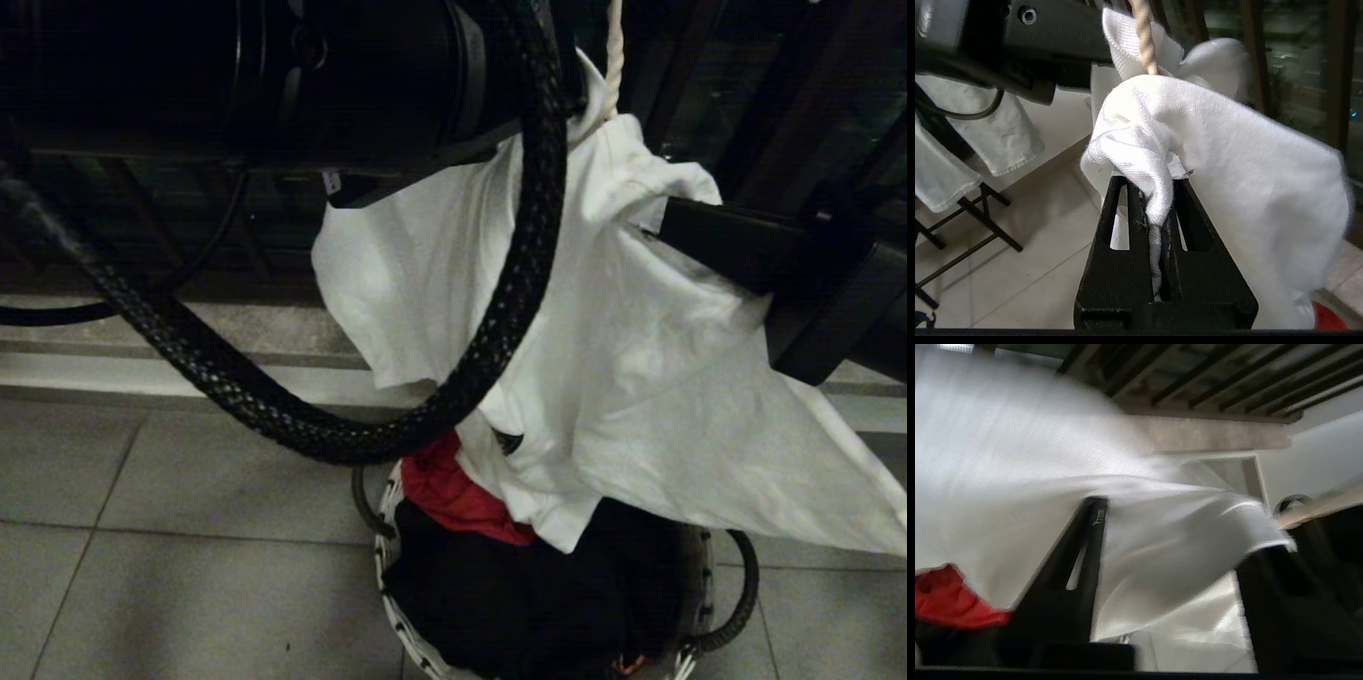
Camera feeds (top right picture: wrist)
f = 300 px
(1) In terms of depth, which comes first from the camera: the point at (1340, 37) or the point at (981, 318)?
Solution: The point at (1340, 37)
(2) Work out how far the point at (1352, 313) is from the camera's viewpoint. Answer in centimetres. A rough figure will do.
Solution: 48 cm
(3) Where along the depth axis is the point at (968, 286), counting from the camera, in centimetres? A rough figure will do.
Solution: 121 cm
